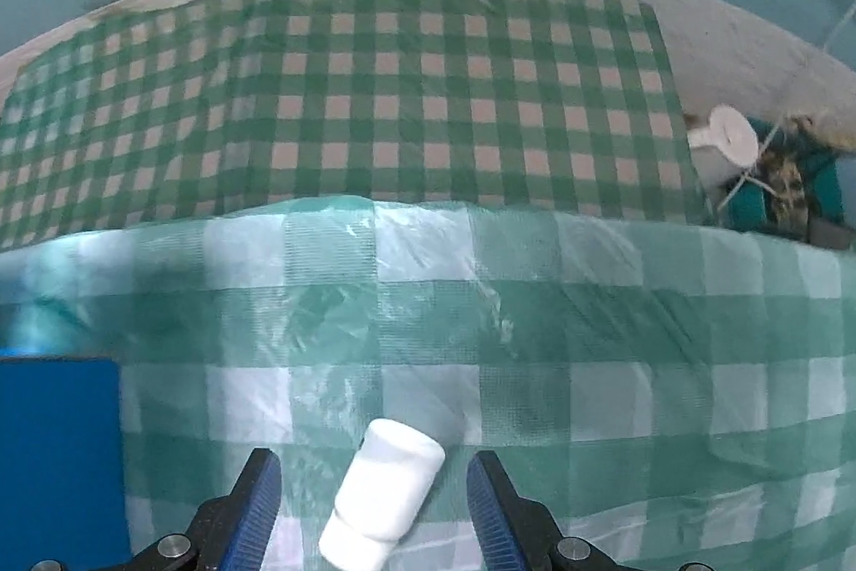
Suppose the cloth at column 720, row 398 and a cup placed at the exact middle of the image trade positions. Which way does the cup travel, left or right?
right

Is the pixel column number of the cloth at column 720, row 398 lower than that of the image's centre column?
no

